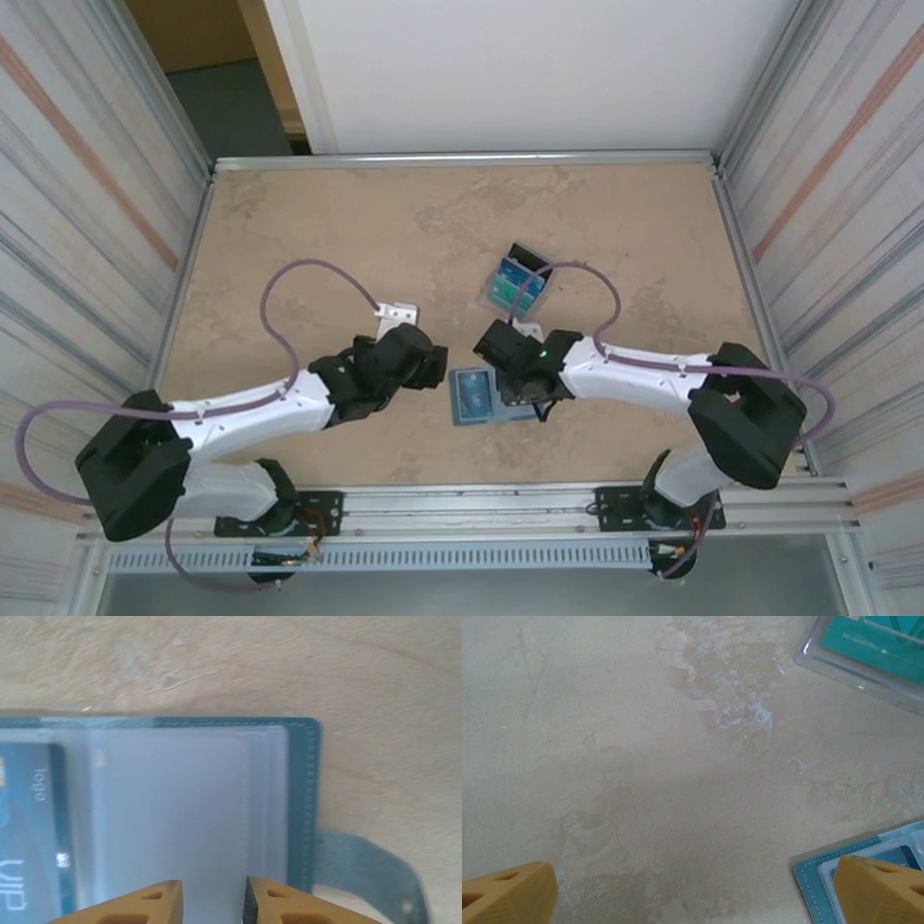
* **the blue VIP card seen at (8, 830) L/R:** left
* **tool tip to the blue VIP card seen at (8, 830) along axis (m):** 0.026
